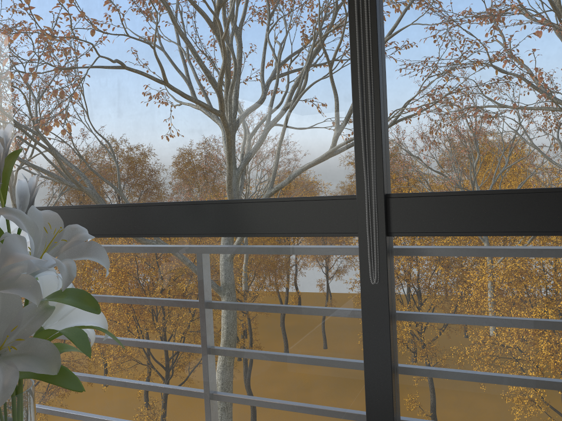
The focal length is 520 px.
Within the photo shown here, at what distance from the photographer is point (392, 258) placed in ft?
14.6

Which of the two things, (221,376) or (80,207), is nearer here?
(80,207)

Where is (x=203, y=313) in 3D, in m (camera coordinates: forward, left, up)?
(4.93, 0.73, -0.97)

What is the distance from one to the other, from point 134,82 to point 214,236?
249 cm

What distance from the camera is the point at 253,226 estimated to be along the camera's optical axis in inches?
50.2

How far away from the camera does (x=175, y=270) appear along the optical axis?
107 feet

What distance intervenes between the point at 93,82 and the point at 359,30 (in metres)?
2.92

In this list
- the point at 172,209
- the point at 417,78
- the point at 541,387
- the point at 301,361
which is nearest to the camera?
the point at 172,209

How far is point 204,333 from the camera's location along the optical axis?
4799 mm

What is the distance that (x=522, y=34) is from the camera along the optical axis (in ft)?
8.79

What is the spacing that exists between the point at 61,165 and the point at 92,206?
11.9m

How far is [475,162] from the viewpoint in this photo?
3073 centimetres

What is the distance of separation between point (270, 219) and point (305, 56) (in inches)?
83.1

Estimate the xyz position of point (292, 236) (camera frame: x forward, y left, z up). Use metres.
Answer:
(1.24, -0.03, -0.06)

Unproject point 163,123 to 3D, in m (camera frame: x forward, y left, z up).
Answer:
(3.48, 0.78, 0.59)

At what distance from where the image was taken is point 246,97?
334 cm

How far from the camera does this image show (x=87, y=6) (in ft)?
11.4

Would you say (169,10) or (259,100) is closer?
(169,10)

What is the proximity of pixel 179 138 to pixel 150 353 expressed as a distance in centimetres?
3376

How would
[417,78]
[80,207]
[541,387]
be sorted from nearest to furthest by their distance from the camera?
[80,207]
[417,78]
[541,387]

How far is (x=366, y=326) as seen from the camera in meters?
1.16

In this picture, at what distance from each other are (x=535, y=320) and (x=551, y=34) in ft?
7.14

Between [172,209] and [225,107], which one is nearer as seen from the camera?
[172,209]
